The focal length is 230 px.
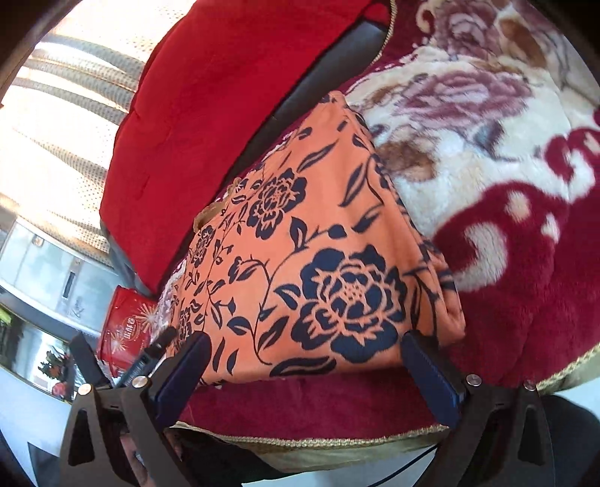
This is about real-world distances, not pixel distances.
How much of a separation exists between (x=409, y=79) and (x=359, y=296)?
26.0 centimetres

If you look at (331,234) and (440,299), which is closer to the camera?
(440,299)

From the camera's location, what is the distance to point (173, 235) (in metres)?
0.651

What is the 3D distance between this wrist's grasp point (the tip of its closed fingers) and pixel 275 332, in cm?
3.3

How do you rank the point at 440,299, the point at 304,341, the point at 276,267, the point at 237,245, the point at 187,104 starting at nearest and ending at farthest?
the point at 440,299 < the point at 304,341 < the point at 276,267 < the point at 237,245 < the point at 187,104

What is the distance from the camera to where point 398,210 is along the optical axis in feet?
0.383

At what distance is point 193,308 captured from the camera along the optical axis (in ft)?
0.847

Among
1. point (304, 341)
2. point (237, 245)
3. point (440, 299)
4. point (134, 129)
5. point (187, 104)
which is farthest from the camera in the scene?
point (134, 129)

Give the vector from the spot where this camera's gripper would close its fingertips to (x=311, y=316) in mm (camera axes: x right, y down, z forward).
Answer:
(3, -3, 9)

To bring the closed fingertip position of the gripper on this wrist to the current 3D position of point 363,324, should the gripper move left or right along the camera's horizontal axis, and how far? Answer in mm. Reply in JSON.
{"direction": "right", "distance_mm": 31}

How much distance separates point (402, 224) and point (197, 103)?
58.6 centimetres

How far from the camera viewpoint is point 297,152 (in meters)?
0.210

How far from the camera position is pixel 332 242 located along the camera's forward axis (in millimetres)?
144

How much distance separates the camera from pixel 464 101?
0.409 feet

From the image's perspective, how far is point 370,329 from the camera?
115mm

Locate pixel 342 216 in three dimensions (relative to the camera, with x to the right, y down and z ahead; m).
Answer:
(0.024, -0.028, 0.144)

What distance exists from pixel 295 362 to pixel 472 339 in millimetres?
102

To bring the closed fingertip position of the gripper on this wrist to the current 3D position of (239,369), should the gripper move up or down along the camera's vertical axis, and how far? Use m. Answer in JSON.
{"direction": "down", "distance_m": 0.046}

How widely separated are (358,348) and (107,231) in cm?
121.1

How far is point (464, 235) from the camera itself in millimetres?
104

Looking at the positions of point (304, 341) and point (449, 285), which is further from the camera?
point (304, 341)

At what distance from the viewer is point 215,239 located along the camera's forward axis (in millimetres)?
285

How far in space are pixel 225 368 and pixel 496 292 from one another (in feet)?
0.640

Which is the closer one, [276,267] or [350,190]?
[350,190]

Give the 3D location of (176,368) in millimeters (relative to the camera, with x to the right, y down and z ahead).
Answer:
(-50, 42, 74)

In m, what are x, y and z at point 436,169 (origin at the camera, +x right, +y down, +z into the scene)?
(0.088, -0.061, 0.126)

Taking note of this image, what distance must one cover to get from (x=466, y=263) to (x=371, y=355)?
71 mm
